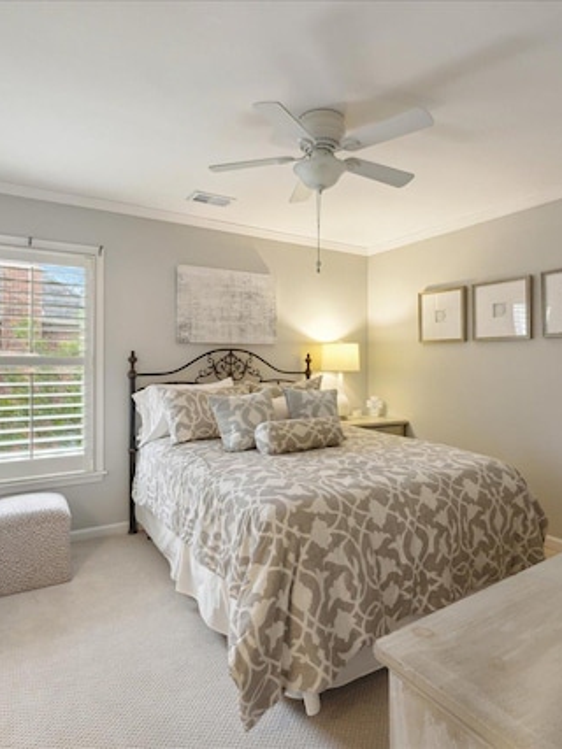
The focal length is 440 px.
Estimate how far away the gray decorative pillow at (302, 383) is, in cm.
382.4
